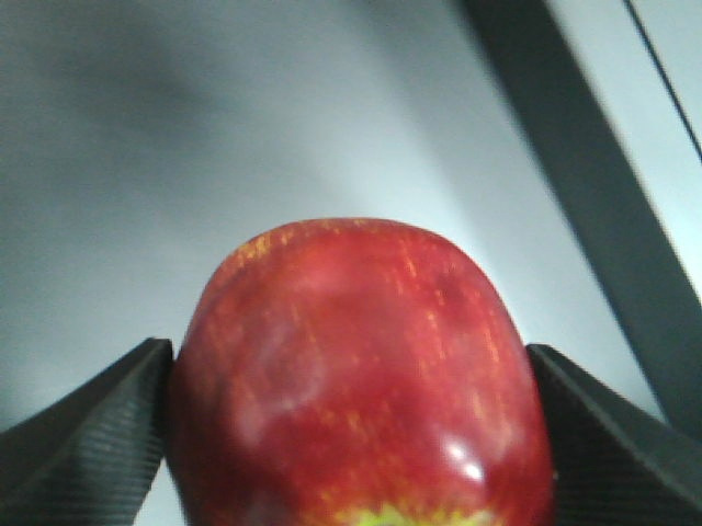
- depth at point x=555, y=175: 11.6 inches
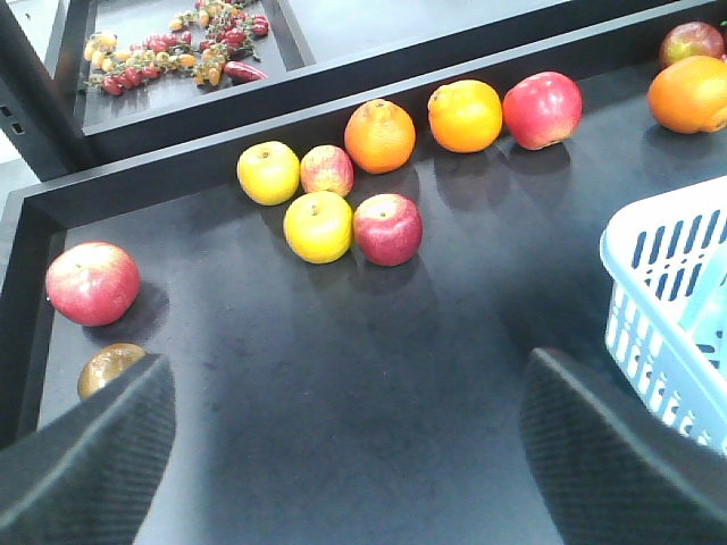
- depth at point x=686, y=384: 15.4 inches
